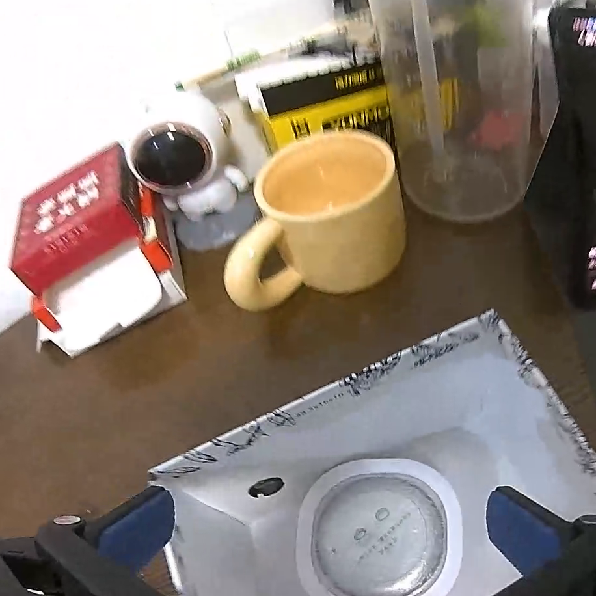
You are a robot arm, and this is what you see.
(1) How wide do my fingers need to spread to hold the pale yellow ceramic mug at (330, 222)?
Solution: 97mm
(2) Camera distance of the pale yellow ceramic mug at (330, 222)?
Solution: 274mm
